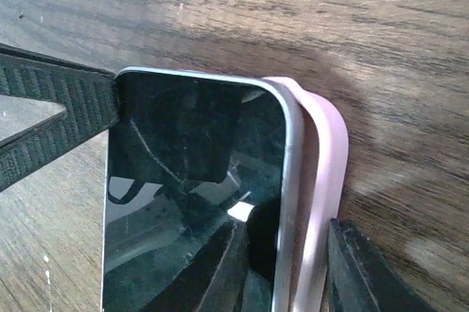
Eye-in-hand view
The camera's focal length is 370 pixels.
In image terms, is the phone near (204,147) left of the end effector?

yes

What's the along-axis gap between the gripper tips and the phone near (204,147) (inches)? Use a full sentence.

The gripper's remaining advance to be level with the phone near (204,147) is 0.6 inches.

